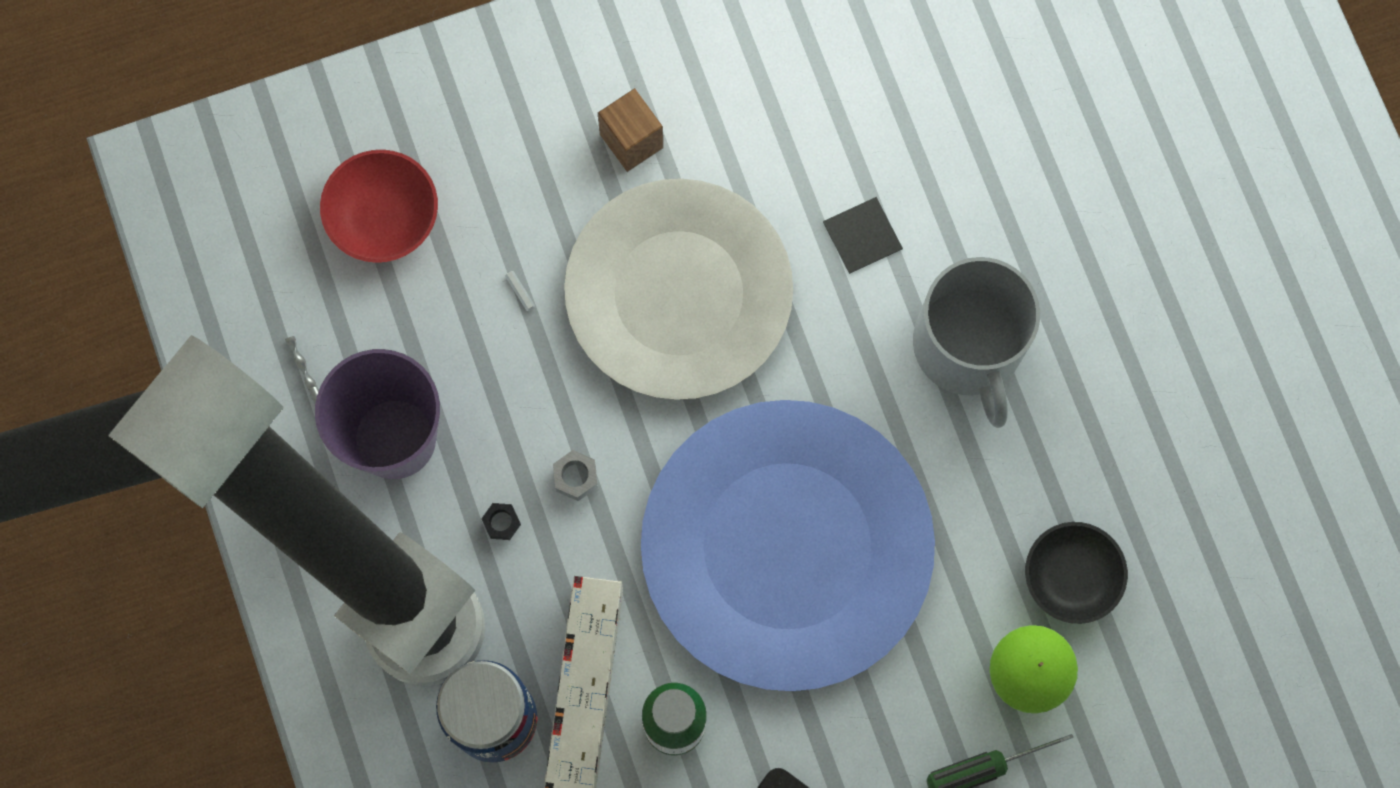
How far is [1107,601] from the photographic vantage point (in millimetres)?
1747

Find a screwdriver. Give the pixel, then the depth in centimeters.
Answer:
(979, 768), 171.2 centimeters

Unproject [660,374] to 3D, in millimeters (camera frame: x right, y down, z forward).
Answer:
(-30, -15, 1784)

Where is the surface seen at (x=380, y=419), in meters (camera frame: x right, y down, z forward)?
(-0.246, 0.020, 1.783)

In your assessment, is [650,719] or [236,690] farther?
[236,690]

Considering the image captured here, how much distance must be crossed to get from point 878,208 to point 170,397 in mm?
702

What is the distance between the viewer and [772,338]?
1.785 metres

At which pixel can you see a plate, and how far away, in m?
[678,288], 1.808 m

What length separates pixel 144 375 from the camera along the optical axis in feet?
8.420

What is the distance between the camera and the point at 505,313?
1807mm

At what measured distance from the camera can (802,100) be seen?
6.060 feet

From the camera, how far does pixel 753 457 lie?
1776mm

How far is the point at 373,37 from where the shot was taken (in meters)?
2.656

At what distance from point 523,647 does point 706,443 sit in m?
0.208

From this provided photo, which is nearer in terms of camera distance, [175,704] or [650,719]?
[650,719]

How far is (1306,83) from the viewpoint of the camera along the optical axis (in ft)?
6.080

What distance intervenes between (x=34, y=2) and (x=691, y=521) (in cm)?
129.7

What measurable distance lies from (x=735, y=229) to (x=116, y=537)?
101.7cm

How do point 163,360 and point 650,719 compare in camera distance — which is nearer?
point 650,719
